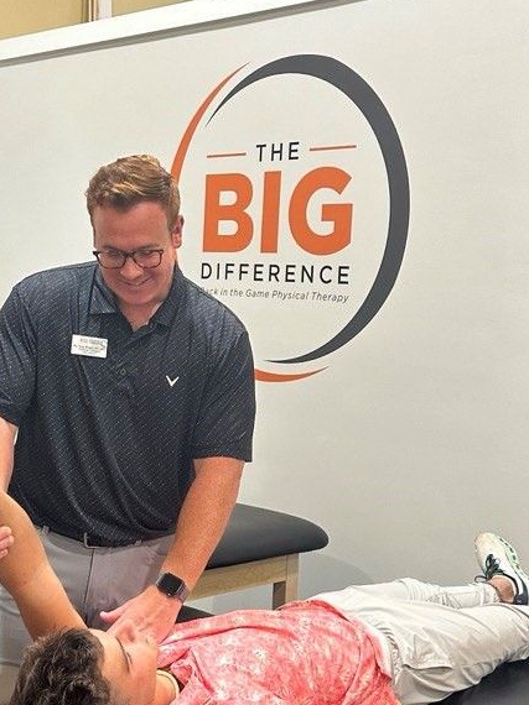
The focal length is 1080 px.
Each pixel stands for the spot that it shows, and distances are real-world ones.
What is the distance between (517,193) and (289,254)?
74cm

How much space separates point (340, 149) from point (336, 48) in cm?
27

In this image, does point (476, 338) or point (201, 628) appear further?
point (476, 338)

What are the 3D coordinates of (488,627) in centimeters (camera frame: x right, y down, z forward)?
(41, 51, 198)

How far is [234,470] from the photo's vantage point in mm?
1813

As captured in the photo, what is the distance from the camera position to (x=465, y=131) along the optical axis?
9.00ft

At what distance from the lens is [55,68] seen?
3777 mm

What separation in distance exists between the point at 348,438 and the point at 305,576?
45 cm

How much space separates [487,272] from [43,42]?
1929 mm

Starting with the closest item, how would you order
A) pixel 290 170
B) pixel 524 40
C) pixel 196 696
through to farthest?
pixel 196 696 → pixel 524 40 → pixel 290 170

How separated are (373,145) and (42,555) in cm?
168

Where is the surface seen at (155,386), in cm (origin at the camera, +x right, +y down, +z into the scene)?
(-18, 6, 178)

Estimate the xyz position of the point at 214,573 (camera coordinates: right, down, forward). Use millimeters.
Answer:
(-122, 543, 2641)

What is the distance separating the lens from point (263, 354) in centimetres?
322

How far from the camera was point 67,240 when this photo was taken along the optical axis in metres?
3.80

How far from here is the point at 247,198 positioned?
3.24m

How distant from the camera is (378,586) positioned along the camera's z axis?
7.10 ft

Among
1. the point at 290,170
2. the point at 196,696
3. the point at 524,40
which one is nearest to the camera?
the point at 196,696

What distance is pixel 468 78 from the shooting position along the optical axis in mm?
2731

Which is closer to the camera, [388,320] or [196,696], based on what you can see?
[196,696]

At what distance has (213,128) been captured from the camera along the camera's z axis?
10.9 ft

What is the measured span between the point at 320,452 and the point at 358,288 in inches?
19.1

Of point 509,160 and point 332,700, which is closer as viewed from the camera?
point 332,700
